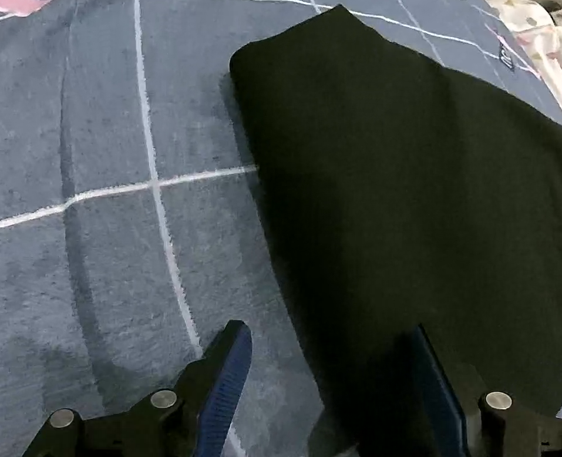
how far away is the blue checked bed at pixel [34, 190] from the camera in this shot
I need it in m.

0.111 metres

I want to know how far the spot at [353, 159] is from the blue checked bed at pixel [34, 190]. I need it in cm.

12.5 centimetres

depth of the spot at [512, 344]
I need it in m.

0.138 metres

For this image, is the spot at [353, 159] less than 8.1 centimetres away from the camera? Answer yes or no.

no

